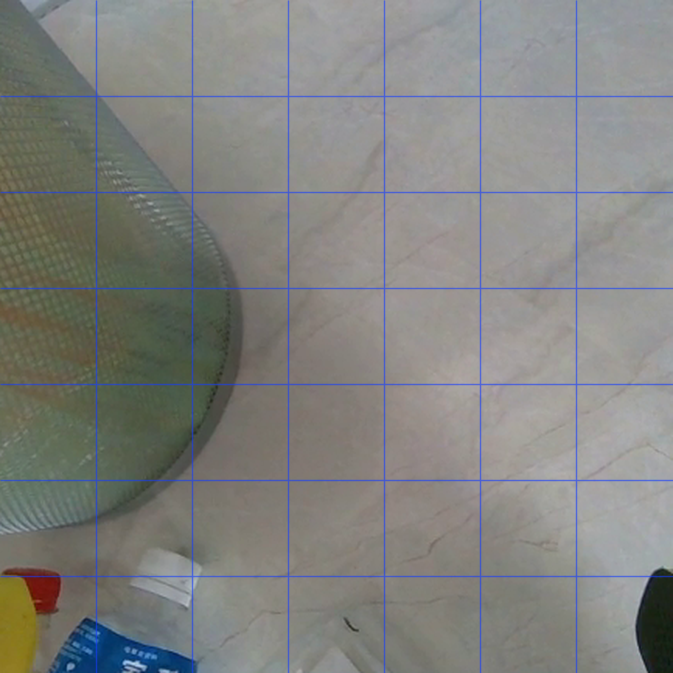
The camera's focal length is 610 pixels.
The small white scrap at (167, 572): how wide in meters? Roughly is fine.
0.02

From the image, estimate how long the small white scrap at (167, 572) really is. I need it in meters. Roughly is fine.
0.03

